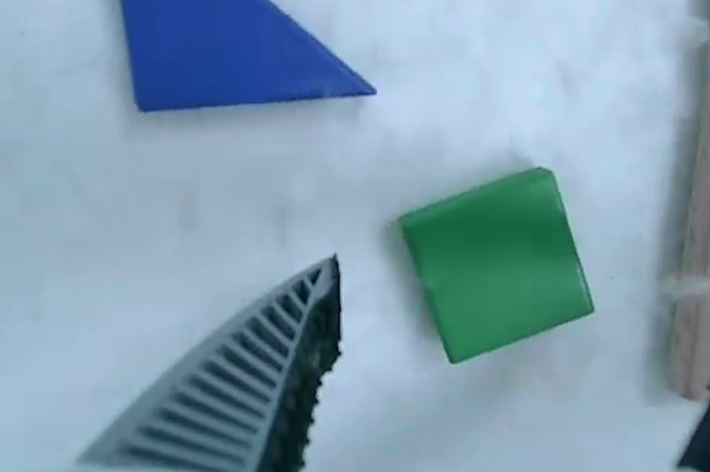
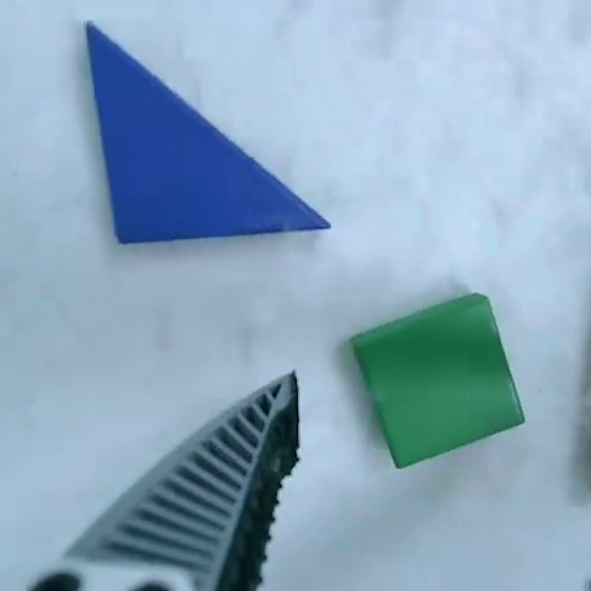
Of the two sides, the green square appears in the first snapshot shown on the right.
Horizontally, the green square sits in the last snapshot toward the right.
